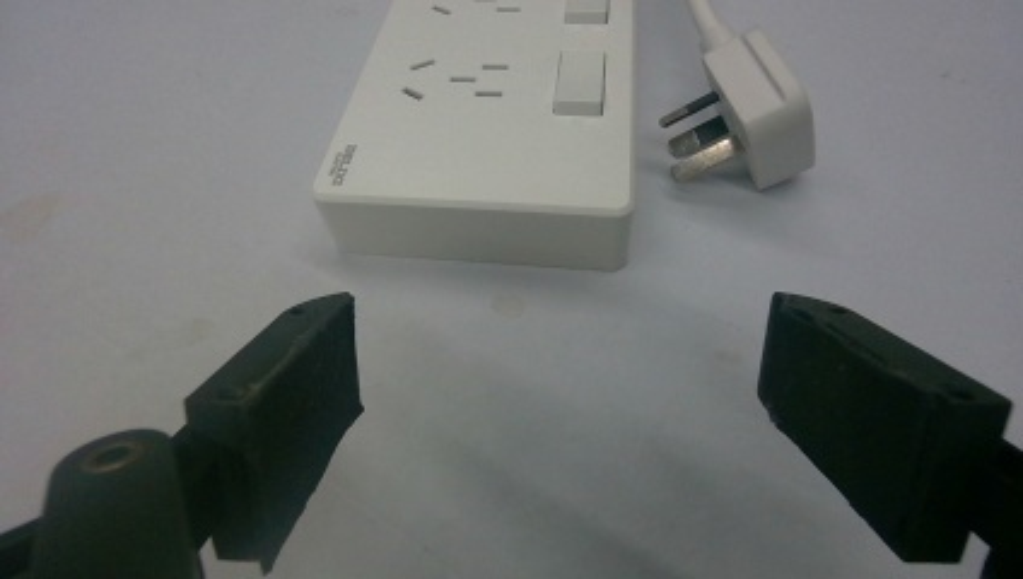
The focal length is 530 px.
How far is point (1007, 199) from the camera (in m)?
0.153
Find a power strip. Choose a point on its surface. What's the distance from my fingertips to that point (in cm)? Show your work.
Where the fingertips would meet: at (552, 319), depth ≈ 11.2 cm
Power strip: at (483, 133), depth ≈ 14.8 cm
Ahead = object depth - fingertip depth = 14.8 - 11.2 = 3.6 cm
Right of the fingertips ≈ -1.6 cm
Down from the fingertips ≈ -5.0 cm
Total distance = √(ahead² + right² + down²) = √(3.6² + (-1.6)² + (-5.0)²) = 6.4 cm
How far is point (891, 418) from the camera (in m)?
0.069
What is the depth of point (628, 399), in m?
0.130
